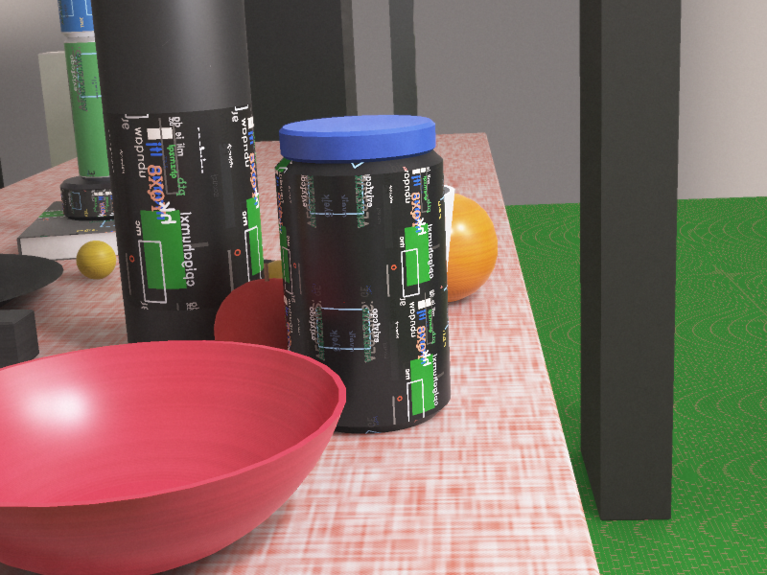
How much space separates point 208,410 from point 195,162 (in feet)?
0.55

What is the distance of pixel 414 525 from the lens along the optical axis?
45.5 centimetres

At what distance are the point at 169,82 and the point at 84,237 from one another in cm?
40.7

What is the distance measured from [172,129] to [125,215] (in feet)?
0.20

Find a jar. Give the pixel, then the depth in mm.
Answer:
[367,263], 526 mm

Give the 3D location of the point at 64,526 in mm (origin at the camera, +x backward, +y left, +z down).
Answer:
(-368, 106, 80)

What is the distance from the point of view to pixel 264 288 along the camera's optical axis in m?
0.61

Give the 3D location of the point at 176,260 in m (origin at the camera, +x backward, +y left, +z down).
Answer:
(-0.640, 0.120, -0.016)

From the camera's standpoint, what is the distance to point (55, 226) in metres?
1.02

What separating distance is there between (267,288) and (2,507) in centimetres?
26.8

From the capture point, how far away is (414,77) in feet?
7.85

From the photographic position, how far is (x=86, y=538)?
1.223 feet

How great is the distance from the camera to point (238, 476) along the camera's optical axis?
381 mm

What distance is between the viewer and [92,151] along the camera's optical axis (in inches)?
40.88

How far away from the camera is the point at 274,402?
0.51 meters

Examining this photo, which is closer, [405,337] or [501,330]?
[405,337]

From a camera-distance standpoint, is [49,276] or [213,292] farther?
[49,276]

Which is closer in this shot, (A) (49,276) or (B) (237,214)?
(B) (237,214)
